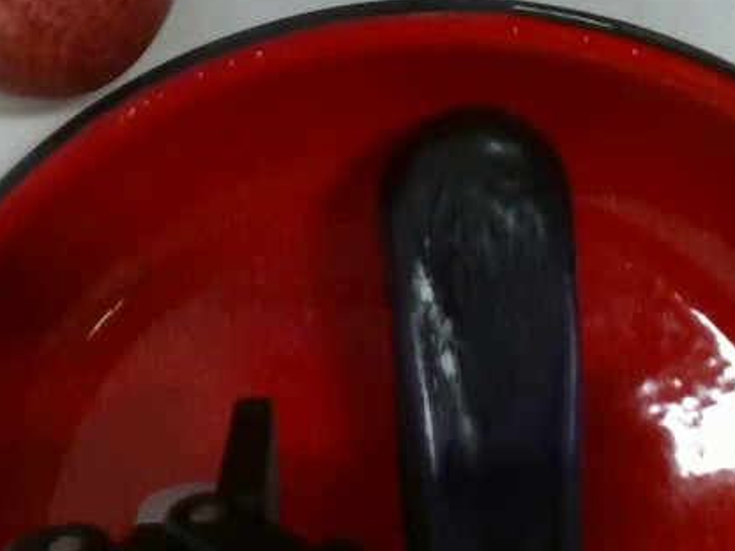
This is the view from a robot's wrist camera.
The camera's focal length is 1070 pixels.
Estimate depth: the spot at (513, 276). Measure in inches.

7.9 inches

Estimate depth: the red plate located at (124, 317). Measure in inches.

9.0 inches

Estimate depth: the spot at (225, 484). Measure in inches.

5.8 inches

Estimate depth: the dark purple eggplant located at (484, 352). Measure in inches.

7.8 inches

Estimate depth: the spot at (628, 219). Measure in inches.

9.1 inches

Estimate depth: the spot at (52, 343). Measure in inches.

8.9 inches

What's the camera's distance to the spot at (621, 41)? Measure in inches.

8.0 inches

